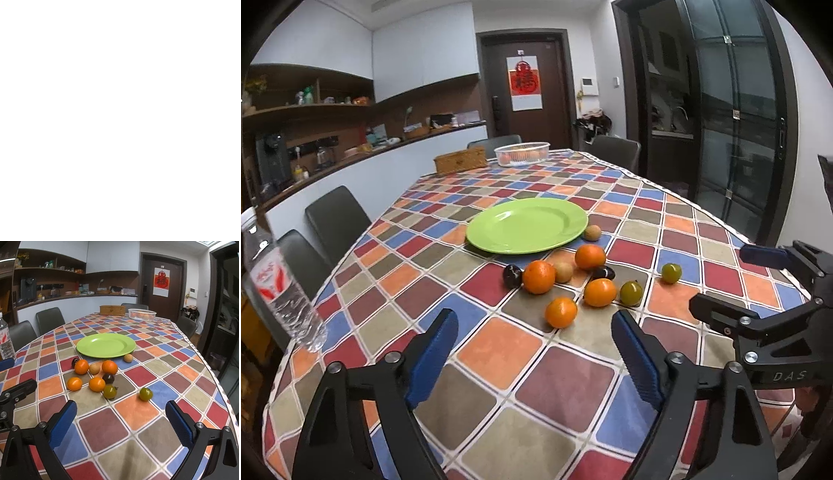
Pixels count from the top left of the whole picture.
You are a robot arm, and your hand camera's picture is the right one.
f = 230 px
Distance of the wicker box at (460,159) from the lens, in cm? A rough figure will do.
I'd say 98 centimeters.
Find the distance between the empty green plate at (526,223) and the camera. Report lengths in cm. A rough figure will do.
The empty green plate at (526,223) sits about 43 centimeters away.
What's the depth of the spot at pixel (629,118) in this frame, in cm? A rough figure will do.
About 168 centimeters from the camera.
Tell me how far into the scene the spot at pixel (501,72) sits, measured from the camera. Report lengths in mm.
Approximately 1904 millimeters.
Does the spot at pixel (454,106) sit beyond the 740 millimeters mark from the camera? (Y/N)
Y
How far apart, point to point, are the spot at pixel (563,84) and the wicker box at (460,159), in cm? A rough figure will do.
roughly 194 centimeters
